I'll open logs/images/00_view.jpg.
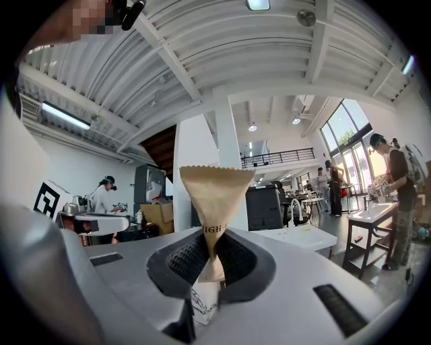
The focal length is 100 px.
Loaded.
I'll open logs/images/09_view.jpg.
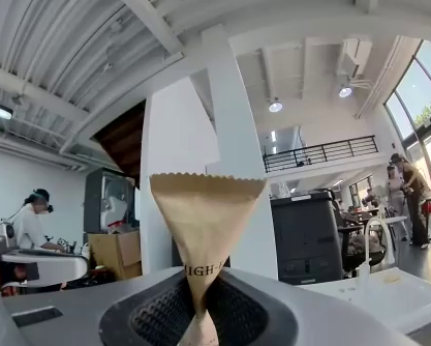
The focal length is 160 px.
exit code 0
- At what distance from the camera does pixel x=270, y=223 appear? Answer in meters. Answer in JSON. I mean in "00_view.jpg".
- {"value_m": 1.1}
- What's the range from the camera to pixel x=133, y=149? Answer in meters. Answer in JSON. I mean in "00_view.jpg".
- {"value_m": 2.4}
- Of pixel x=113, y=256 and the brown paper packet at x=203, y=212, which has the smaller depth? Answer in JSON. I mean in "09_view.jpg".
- {"value": "brown paper packet at x=203, y=212"}
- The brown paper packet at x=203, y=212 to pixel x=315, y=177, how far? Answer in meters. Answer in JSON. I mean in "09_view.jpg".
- {"value_m": 6.5}
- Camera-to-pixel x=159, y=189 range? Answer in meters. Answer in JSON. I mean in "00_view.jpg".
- {"value_m": 2.1}
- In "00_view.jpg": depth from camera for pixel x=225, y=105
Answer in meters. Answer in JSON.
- {"value_m": 1.2}
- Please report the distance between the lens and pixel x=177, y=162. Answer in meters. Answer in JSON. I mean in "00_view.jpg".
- {"value_m": 1.5}
